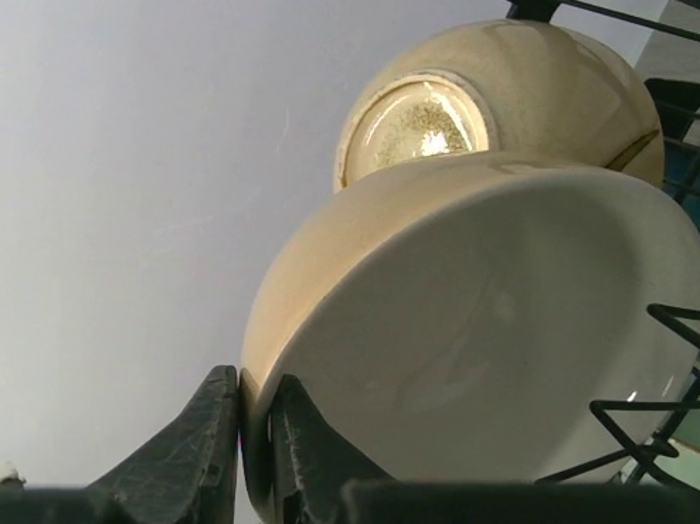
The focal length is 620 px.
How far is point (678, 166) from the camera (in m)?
0.333
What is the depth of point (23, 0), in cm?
62.5
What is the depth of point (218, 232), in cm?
72.2
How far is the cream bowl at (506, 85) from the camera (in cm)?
19.4
